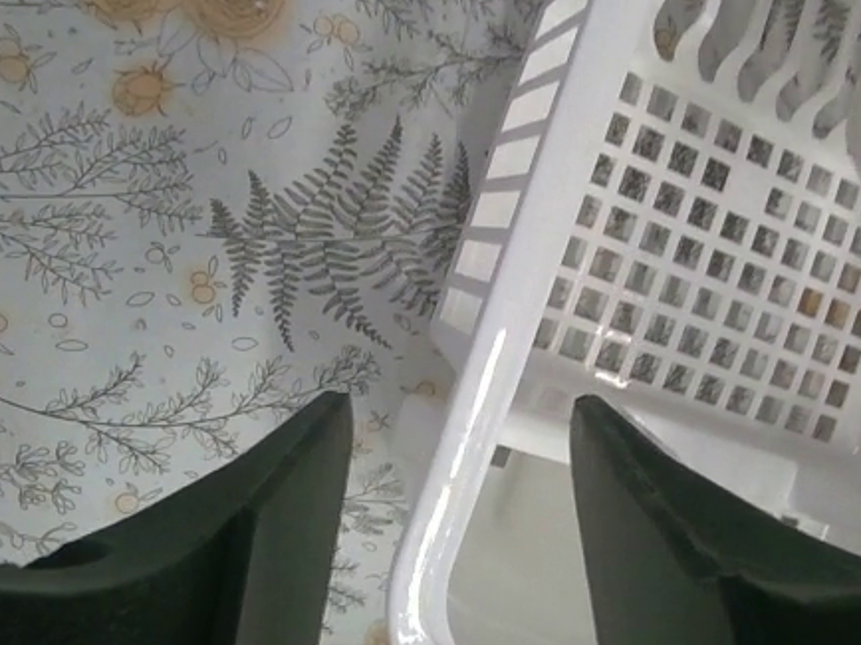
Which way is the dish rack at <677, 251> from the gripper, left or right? Pretty sure it's right.
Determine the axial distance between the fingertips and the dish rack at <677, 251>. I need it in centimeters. About 18.5 cm along the axis.
